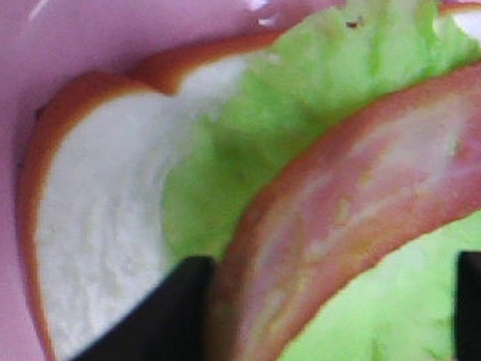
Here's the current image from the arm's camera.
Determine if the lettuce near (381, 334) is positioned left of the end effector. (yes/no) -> no
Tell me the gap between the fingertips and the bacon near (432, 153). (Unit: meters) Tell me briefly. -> 0.067 metres in a straight line.
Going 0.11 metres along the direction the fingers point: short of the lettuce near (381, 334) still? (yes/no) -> no
